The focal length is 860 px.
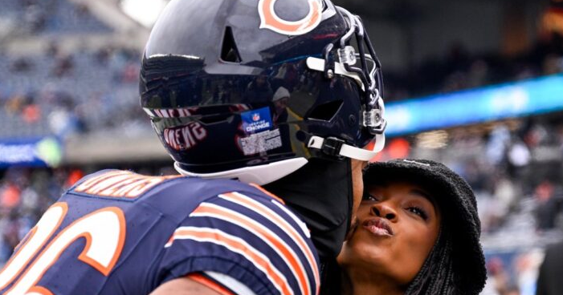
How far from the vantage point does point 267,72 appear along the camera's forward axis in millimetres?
1587

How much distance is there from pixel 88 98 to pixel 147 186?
66.5 ft

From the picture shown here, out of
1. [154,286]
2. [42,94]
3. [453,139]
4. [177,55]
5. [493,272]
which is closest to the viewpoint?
[154,286]

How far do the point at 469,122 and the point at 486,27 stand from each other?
5.46 feet

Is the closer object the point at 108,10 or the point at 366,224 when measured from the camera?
the point at 366,224

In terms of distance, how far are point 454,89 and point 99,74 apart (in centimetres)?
1050

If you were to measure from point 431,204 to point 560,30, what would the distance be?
1223 cm

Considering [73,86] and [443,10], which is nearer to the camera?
[443,10]

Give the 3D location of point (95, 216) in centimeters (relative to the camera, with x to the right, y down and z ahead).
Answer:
(-31, 11, 143)

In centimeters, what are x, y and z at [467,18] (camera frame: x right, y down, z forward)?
(320, -223, 1482)

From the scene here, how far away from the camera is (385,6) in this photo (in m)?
15.2

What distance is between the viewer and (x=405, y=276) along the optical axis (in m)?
2.19

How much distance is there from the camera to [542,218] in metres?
9.43

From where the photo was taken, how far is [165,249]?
4.28 feet

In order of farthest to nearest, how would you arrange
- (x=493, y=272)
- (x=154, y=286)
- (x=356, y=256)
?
(x=493, y=272)
(x=356, y=256)
(x=154, y=286)

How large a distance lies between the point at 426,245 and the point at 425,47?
1369 cm

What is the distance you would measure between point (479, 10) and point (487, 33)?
41 centimetres

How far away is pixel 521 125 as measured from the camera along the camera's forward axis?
13283 millimetres

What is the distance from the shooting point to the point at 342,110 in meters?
1.73

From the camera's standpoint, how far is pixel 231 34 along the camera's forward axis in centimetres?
158

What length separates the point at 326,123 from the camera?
1.69m

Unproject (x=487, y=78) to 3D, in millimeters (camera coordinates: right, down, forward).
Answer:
(3417, -1141, 14293)

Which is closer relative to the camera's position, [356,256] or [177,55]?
[177,55]
